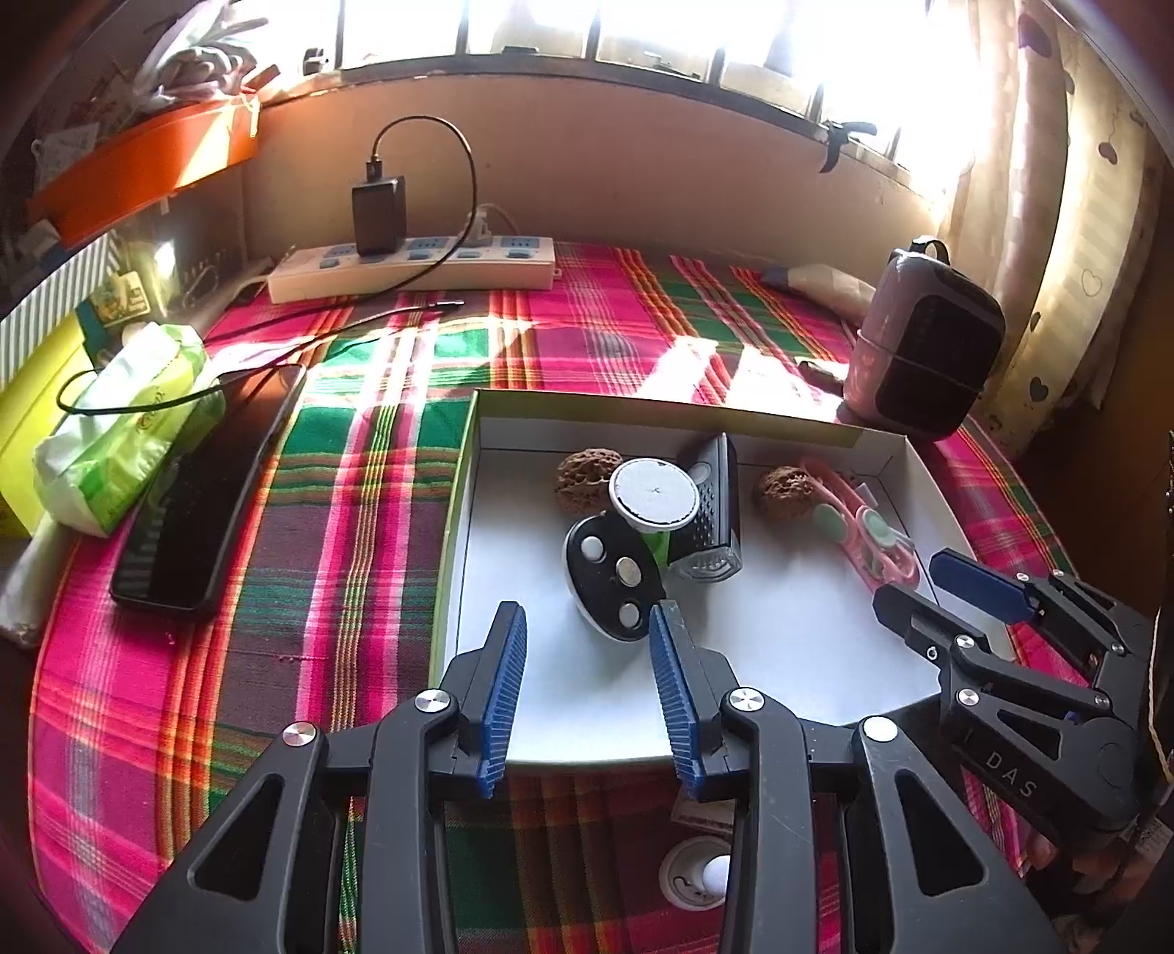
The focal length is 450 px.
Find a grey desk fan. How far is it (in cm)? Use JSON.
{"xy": [925, 345], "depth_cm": 22.3}
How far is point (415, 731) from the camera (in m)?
0.068
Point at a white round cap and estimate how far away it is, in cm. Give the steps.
Pixel: (654, 495)
Edges: (609, 496), (699, 496)
Size in the image = 699 - 609 = 90 px
Physical size ≈ 3.4 cm
Depth = focal length × physical size / size in the image = 450 × 3.4 / 90 = 17.0 cm
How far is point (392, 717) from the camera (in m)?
0.071
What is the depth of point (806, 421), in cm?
20.8
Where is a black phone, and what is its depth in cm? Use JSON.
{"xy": [210, 492], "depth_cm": 16.6}
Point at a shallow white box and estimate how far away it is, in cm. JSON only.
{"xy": [793, 664], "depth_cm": 15.9}
